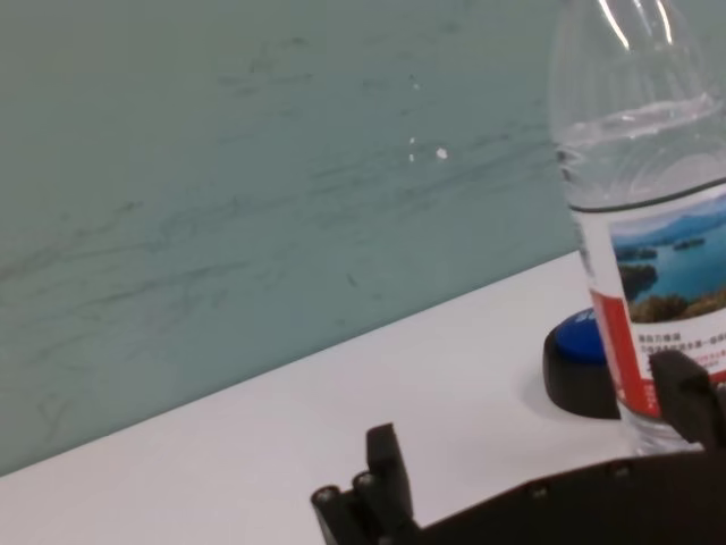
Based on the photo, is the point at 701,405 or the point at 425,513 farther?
the point at 425,513

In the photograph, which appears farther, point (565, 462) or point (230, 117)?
point (230, 117)

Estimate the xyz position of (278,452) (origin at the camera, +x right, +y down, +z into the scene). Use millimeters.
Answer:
(-58, 105, 429)

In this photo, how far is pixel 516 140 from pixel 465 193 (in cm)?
6.4

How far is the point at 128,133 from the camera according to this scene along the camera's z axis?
19.91 inches

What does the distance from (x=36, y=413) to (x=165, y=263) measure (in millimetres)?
150

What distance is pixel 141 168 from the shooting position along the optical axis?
0.51 meters

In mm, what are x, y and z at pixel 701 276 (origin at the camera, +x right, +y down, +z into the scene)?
(120, -3, 250)

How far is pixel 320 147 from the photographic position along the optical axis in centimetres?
54.5

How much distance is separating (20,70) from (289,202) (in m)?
0.21

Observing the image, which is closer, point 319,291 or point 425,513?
point 425,513

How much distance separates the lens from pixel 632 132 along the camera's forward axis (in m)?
0.24

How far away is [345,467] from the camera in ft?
1.27

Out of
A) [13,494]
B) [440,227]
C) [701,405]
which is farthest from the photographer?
[440,227]

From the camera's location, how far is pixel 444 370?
46.7cm

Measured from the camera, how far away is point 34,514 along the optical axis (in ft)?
1.47

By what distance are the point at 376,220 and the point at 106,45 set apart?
23.9cm

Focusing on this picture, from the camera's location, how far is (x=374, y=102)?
55.0 centimetres

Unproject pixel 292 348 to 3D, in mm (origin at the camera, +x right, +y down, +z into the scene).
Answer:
(-67, 53, 573)

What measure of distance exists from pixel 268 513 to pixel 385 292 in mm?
257

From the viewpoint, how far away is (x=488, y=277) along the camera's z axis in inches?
23.97

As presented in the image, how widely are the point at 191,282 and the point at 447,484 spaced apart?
0.939ft

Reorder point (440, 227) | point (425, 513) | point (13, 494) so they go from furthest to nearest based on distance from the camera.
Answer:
point (440, 227) > point (13, 494) > point (425, 513)
